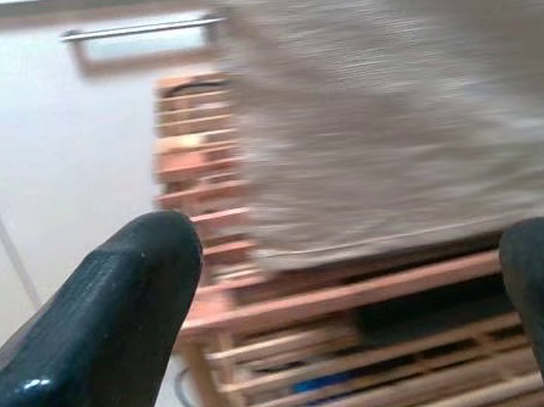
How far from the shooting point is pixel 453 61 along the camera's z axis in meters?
0.28

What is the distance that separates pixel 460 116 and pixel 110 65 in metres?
0.58

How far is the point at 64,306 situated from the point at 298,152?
24.7 centimetres

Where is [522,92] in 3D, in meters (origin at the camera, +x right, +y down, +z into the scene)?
(0.160, -0.071, 0.303)

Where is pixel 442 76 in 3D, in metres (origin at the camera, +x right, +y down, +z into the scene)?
(0.102, -0.076, 0.288)

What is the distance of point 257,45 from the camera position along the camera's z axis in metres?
0.27

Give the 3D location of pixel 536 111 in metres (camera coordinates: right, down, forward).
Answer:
(0.175, -0.061, 0.314)

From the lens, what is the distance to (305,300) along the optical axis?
347 millimetres

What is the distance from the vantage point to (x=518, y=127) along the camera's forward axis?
31.8 cm

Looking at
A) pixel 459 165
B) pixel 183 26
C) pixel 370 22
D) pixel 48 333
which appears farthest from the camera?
pixel 183 26

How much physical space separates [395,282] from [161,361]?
28.7cm

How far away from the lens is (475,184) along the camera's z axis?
1.118 ft

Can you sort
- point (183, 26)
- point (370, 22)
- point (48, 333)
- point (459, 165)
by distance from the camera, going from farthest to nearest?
point (183, 26), point (459, 165), point (370, 22), point (48, 333)

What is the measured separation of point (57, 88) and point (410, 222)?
0.59 meters

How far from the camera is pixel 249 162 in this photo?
1.011ft

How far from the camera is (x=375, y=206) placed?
1.110 ft

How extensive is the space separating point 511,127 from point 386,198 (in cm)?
9.6

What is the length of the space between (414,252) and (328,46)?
17.6 centimetres

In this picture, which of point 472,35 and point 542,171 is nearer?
point 472,35

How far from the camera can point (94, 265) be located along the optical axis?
77 millimetres

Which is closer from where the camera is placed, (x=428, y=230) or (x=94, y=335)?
(x=94, y=335)

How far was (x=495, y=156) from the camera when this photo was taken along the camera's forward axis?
0.33 metres
